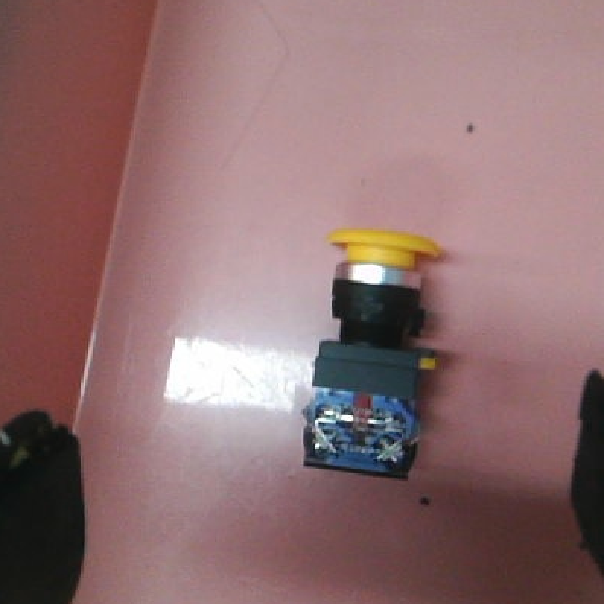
pre-approach gripper alignment for the pink bin at x=510, y=108 ... right 6.9 centimetres, up 2.6 centimetres
the button at x=373, y=367 sideways correction ... right 1.7 centimetres
the pink bin at x=510, y=108 depth ... 27.0 centimetres
